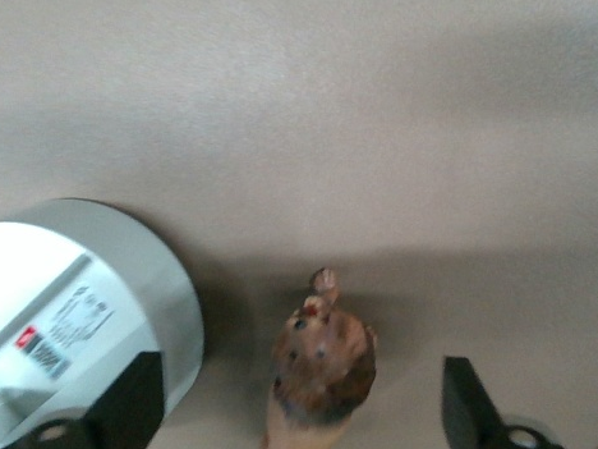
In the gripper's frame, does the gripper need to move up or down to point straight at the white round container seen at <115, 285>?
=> up
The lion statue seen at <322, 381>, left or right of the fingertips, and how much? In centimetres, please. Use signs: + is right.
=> 0.7
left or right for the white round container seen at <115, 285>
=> left
